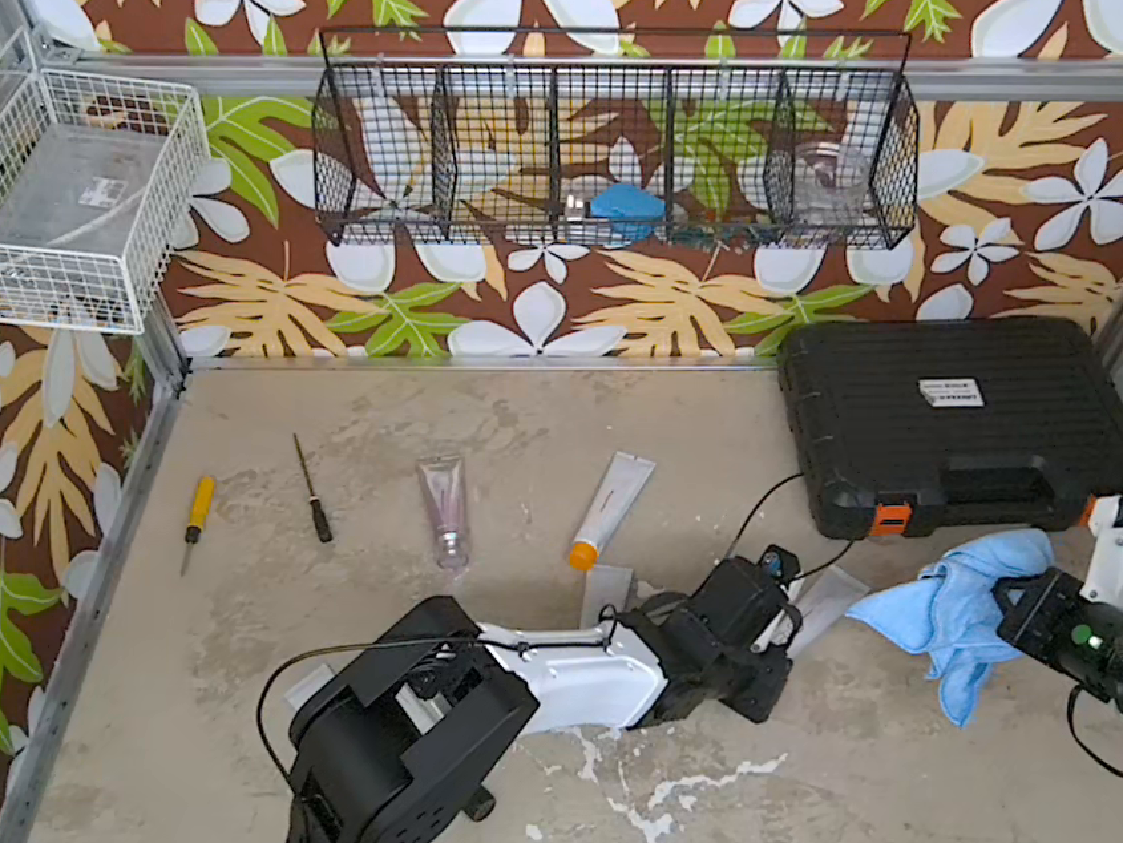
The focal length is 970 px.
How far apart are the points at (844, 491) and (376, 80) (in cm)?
62.0
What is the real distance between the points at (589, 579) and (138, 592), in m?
0.480
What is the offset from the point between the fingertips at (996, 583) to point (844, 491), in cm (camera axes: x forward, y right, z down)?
19.6, -7.5, -7.1
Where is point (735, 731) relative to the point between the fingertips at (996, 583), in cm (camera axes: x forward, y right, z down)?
11.2, -20.2, 15.6
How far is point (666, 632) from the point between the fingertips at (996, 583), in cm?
28.5
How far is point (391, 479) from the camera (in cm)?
112.0
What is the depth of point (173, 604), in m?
1.029
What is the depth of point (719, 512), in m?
1.091
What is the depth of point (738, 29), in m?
0.928
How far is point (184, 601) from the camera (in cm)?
103.0
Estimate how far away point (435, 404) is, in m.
1.202
